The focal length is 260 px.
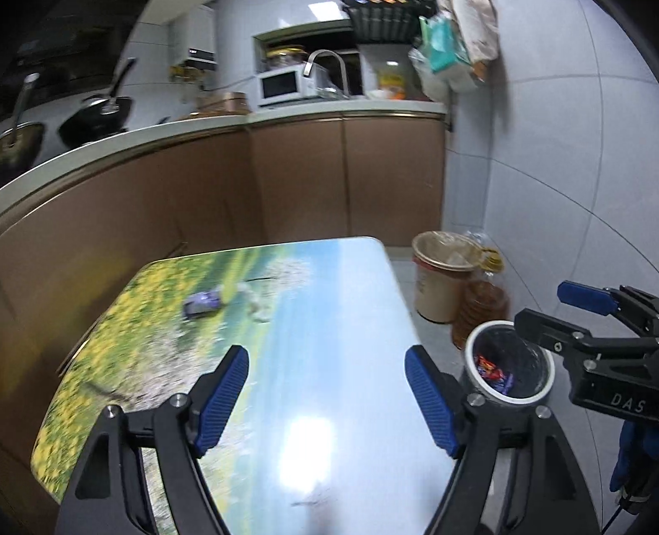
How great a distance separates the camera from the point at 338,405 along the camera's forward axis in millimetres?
234

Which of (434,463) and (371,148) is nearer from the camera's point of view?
(434,463)

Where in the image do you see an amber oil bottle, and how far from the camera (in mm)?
(483,306), 673 mm

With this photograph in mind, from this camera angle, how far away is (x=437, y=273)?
80.0cm

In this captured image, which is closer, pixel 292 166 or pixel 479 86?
pixel 479 86

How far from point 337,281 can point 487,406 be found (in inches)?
14.04

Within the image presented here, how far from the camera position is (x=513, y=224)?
0.676m

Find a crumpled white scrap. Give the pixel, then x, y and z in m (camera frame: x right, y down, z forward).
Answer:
[257,305], at (-0.110, 0.058, 0.382)

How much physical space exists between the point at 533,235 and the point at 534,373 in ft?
1.235

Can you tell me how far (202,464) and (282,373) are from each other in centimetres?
14.1

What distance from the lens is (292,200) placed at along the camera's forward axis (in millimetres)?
1238

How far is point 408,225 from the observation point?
1.204 m

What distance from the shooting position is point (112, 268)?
45.6cm

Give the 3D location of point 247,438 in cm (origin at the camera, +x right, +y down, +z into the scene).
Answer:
(-8.0, 16.7, 20.2)

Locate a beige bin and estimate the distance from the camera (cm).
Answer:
(443, 273), 78.4 cm

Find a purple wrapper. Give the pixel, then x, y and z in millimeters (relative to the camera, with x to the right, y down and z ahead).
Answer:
(202, 303), at (-193, 53, 355)

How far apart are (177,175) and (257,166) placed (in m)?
0.558

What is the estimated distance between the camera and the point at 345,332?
32.2cm

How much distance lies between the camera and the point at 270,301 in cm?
38.7

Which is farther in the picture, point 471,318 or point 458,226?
point 458,226

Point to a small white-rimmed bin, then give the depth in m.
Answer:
[515, 400], 0.357 m

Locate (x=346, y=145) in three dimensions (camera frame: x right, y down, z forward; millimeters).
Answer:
(76, -541, 1053)

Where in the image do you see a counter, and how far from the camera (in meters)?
(289, 119), 1.026 meters
